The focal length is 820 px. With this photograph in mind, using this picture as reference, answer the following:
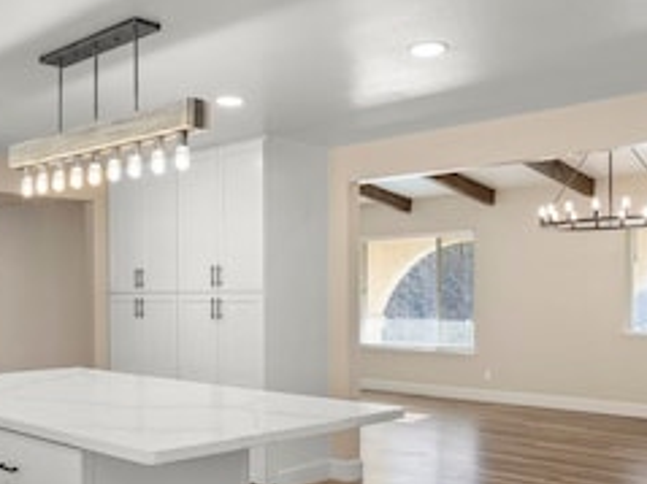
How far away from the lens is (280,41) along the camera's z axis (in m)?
3.36

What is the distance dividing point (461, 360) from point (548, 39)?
7.12 m

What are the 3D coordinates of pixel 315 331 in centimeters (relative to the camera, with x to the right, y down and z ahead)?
(-6, 63, 564)

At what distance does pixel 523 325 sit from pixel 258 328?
5.09m

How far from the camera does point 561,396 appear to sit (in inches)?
359

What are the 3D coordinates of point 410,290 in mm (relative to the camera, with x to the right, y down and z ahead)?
(1159, 677, 11055)

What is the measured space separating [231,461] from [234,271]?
2.77m

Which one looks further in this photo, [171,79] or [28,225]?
[28,225]

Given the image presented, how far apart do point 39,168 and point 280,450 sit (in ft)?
8.65

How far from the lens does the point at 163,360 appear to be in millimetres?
5839

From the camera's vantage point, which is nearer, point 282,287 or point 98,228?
point 282,287

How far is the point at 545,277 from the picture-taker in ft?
30.9

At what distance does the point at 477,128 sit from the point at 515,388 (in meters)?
5.22

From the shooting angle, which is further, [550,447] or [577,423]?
[577,423]

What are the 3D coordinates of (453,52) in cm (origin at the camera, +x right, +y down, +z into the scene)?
(55, -80, 356)

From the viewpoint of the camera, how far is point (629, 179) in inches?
359

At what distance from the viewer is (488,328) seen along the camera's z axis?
984 centimetres

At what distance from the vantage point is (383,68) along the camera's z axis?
3.80 m

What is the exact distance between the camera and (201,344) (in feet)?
18.4

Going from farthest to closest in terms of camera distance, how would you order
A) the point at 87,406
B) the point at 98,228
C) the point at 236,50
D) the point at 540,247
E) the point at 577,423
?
the point at 540,247, the point at 577,423, the point at 98,228, the point at 236,50, the point at 87,406

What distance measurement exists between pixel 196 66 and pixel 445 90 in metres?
1.30

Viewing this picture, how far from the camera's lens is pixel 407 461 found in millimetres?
6248

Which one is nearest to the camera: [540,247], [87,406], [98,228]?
[87,406]
